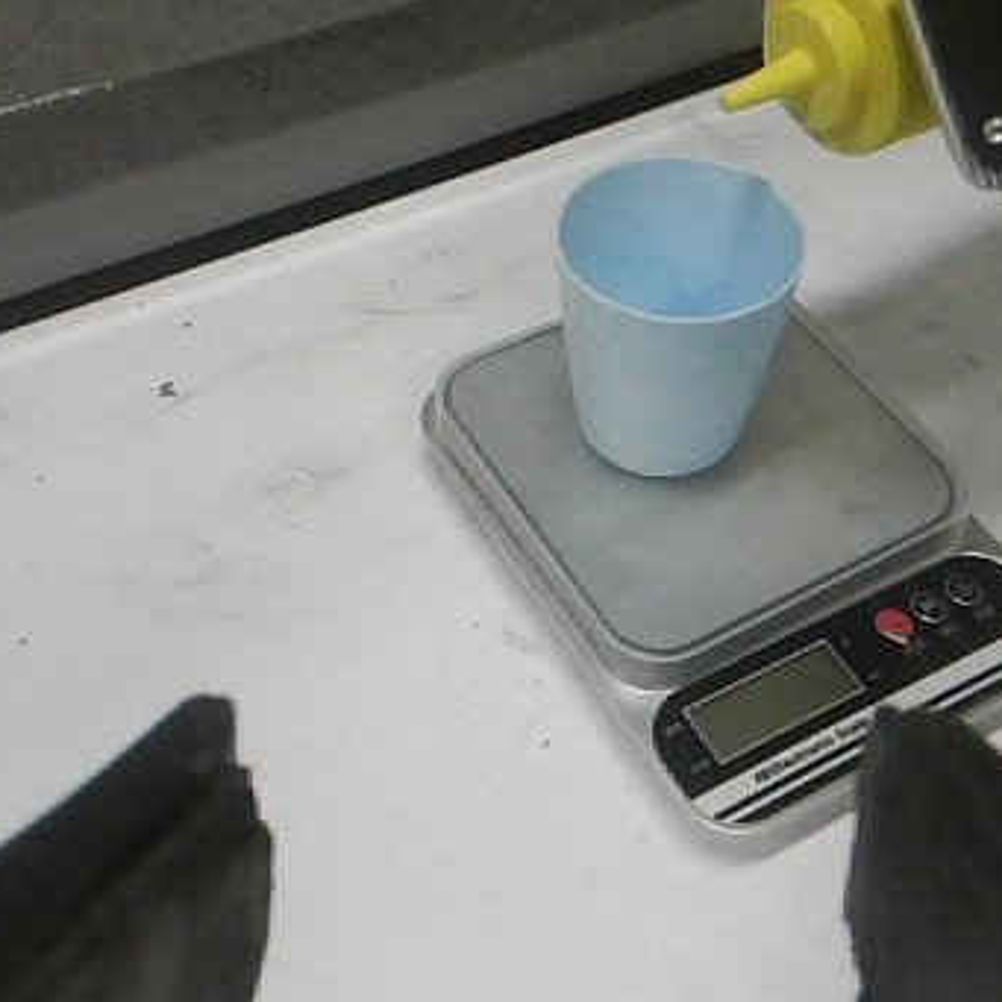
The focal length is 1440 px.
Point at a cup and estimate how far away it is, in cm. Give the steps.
Pixel: (680, 251)
Edges: (680, 160), (680, 474)
Apparent size = 474 − 160 = 314 px
Physical size ≈ 9.9 cm
Depth = focal length × physical size ÷ apparent size = 1440 × 9.9 ÷ 314 = 45.4 cm
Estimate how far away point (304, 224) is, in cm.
60.7
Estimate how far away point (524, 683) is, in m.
0.46
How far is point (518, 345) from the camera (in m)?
0.51
